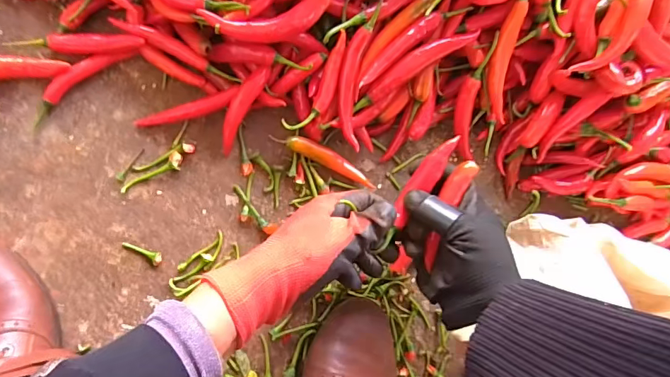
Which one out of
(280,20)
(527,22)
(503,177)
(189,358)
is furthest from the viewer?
(503,177)

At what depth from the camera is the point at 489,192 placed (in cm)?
49.3

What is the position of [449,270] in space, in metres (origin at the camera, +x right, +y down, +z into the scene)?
(0.088, 0.064, 0.354)

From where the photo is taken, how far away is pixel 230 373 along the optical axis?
0.43 metres

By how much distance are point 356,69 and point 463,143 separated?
0.14 meters

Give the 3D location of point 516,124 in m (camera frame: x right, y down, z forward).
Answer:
(0.190, -0.067, 0.481)

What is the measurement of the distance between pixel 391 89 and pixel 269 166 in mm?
140

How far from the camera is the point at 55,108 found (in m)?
0.41

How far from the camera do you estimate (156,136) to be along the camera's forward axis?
1.422 feet

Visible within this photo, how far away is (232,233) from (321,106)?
153 mm

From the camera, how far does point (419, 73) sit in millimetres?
437

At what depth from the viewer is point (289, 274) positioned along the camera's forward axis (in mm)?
303

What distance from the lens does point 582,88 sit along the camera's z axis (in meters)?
0.44

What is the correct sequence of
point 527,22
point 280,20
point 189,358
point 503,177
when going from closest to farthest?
point 189,358
point 280,20
point 527,22
point 503,177

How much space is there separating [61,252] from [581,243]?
1.569 feet

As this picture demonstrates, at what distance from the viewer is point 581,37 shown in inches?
16.39

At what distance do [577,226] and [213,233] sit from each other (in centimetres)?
34.5

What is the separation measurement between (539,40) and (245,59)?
285mm

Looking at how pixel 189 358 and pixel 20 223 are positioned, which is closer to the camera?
pixel 189 358

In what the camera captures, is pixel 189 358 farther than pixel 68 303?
No

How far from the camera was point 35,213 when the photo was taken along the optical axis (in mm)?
407

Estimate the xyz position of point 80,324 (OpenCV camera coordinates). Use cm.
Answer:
(-23.9, 12.7, 40.8)

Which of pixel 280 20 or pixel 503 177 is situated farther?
pixel 503 177
